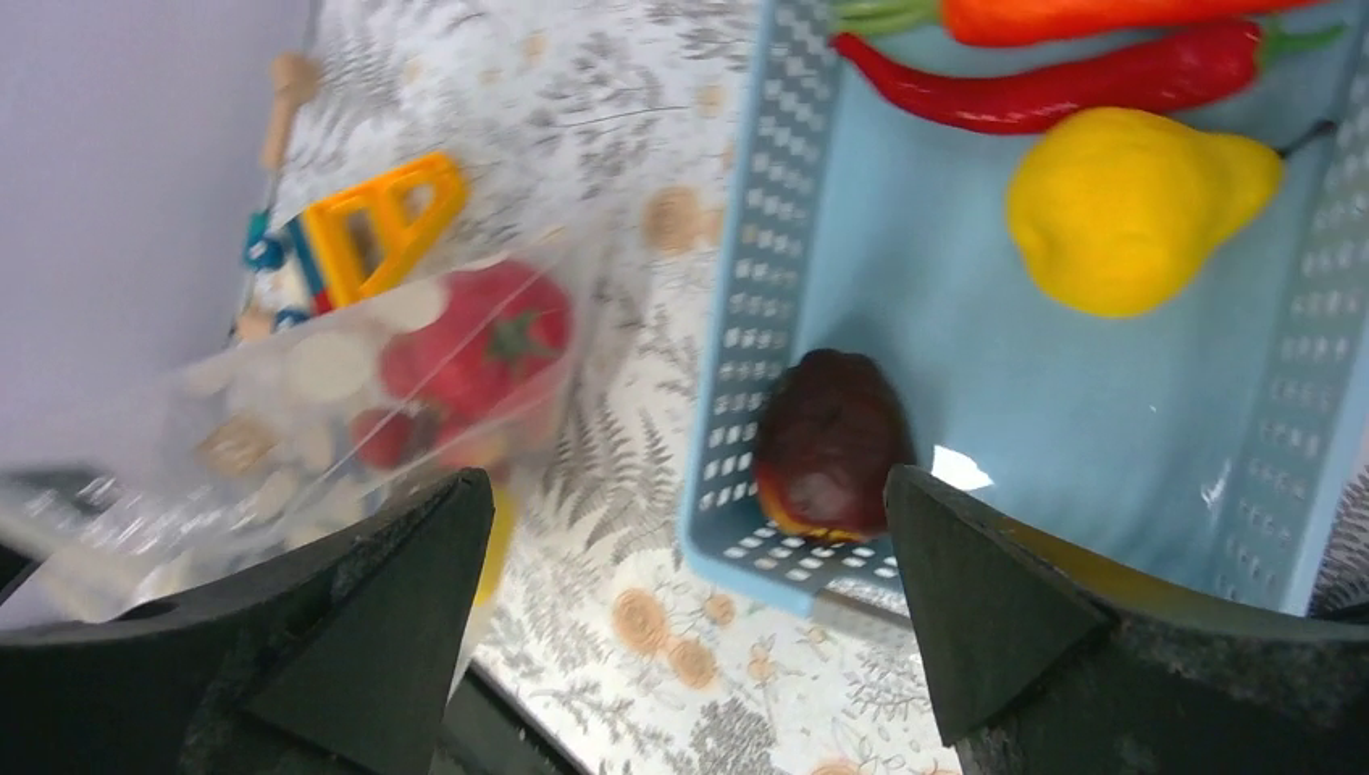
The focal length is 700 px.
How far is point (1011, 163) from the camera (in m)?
0.31
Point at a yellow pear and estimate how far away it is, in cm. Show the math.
Location: (1130, 202)
Edges: (1061, 121), (1202, 266)
Size in the image = √((1202 - 1061)² + (266 - 121)²) = 202 px
Actual size ≈ 7.0 cm
Depth = focal length × actual size / size in the image = 700 × 7.0 / 202 = 24.3 cm
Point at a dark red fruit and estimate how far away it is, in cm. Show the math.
Location: (828, 444)
Edges: (756, 434), (915, 456)
Size in the image = √((915 - 756)² + (456 - 434)²) = 161 px
Actual size ≈ 6.7 cm
Depth = focal length × actual size / size in the image = 700 × 6.7 / 161 = 29.1 cm
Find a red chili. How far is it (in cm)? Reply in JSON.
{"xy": [1066, 89], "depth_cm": 27.3}
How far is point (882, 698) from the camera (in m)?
0.35
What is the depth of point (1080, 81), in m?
0.27
